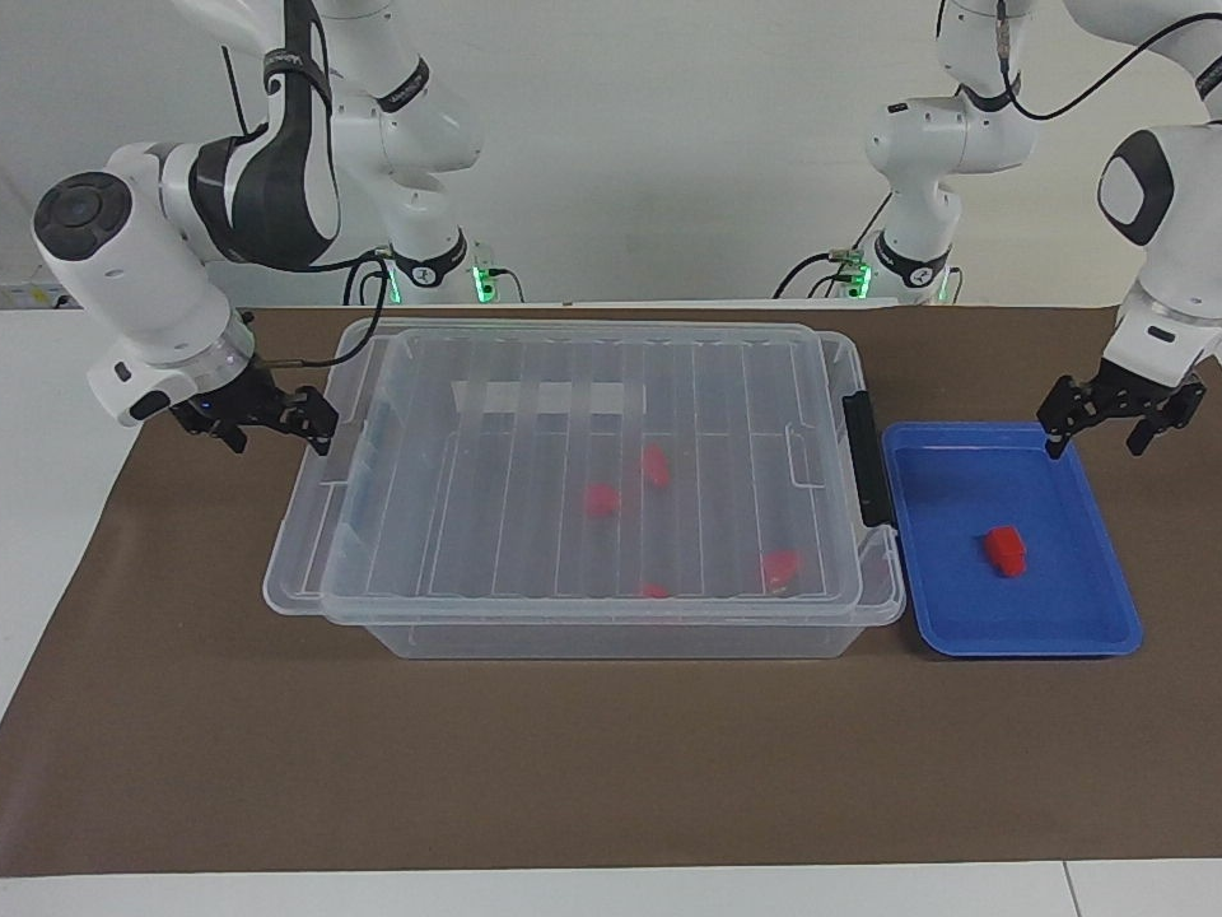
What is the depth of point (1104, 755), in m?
0.856
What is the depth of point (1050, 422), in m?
0.786
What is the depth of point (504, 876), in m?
0.775
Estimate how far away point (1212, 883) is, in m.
0.788
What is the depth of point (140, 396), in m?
0.646
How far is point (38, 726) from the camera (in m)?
0.850
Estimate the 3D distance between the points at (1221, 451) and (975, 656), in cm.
52.7
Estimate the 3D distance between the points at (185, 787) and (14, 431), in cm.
60.9
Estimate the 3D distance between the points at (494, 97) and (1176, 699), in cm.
156.0
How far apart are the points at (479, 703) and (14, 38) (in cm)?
158.2
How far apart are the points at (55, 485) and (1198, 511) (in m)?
1.521
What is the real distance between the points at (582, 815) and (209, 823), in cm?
38.1
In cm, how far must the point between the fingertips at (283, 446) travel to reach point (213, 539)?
23.9
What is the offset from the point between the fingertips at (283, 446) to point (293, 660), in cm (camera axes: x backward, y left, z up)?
-4.9, 1.3, -24.6
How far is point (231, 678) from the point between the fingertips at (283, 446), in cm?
27.5
